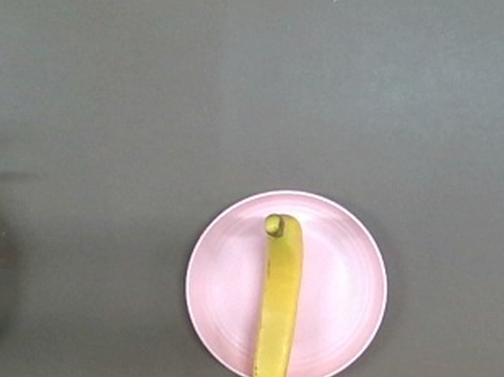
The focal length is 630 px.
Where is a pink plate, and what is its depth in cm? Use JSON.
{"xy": [342, 301], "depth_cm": 63.8}
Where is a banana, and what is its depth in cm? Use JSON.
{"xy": [285, 247], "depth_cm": 58.3}
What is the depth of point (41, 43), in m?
0.59
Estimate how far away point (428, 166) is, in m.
0.63
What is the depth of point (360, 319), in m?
0.64
